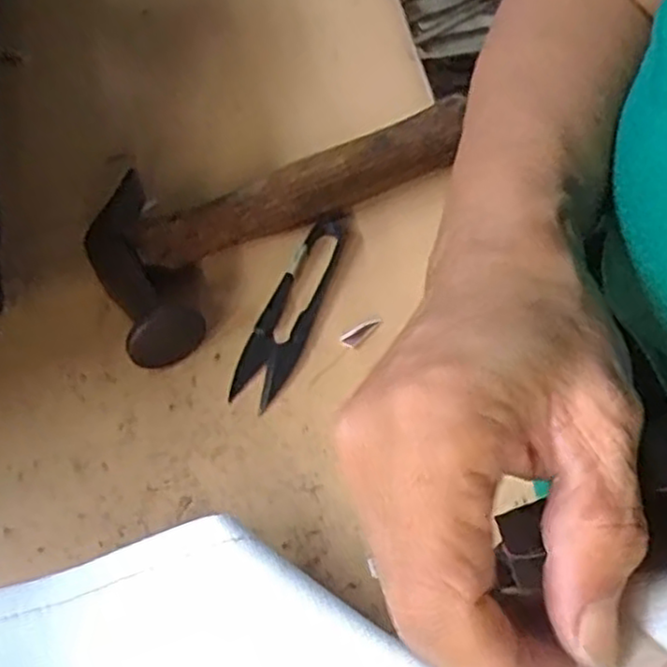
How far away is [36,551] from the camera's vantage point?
27.8 cm

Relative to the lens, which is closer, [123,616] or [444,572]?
[444,572]

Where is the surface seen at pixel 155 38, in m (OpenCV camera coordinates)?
(-0.104, -0.172, 0.444)

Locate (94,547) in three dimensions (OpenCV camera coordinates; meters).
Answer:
(-0.092, 0.083, 0.280)

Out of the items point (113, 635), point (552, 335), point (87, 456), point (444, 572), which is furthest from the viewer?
point (87, 456)

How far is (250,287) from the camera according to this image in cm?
34.4

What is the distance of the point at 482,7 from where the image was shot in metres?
0.877

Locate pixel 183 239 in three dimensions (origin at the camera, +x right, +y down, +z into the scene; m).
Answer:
(-0.066, -0.041, 0.331)

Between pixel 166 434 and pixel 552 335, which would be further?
pixel 166 434

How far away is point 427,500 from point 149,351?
0.647 ft

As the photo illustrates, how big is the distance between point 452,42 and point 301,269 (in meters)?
0.663

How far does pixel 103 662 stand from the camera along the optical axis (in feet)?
0.808

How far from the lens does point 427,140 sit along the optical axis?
36.2 centimetres

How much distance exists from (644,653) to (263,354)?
21.4 cm

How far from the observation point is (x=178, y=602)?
9.79 inches

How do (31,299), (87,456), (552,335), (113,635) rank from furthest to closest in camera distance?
(31,299) → (87,456) → (113,635) → (552,335)

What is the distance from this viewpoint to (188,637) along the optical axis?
0.798 ft

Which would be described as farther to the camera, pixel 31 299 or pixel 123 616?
pixel 31 299

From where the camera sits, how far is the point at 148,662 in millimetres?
242

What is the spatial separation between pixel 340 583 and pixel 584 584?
0.509 ft

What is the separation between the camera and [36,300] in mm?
330

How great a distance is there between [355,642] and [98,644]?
8.9 cm

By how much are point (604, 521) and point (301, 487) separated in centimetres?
17.4
